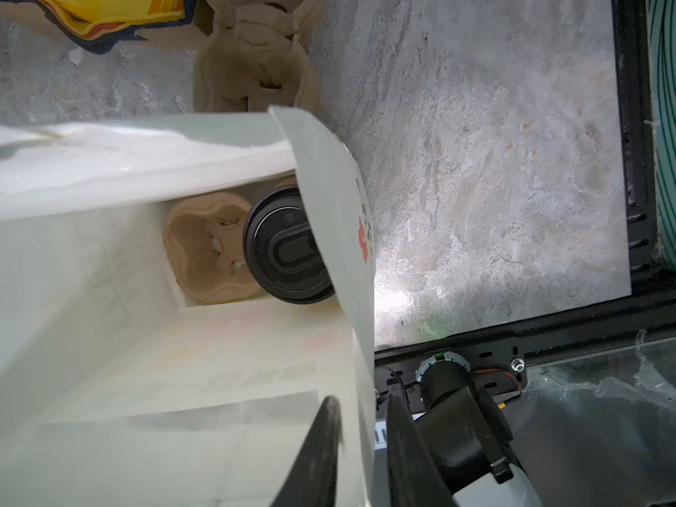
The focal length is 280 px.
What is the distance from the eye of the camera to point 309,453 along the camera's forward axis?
0.074 metres

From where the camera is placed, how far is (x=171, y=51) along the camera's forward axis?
323 millimetres

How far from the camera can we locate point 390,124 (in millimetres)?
315

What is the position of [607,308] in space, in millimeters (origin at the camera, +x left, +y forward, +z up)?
(-331, 327, -63)

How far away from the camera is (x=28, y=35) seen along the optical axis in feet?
1.104

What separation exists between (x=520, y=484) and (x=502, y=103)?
0.333 m

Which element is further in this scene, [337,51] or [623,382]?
[623,382]

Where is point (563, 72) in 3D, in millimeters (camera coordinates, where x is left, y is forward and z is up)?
(-245, 289, 183)

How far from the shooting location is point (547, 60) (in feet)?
0.948

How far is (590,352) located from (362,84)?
1.340ft

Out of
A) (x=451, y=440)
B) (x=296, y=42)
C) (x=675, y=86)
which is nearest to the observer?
(x=451, y=440)

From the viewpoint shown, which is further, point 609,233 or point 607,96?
point 609,233

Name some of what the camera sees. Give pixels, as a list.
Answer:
- brown cup carrier (203, 250)
- black-lidded cup (282, 250)

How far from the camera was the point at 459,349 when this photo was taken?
343mm

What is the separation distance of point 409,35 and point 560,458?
527mm

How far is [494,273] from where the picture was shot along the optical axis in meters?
0.333

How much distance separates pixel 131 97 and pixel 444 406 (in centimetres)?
44.8

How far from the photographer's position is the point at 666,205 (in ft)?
1.035
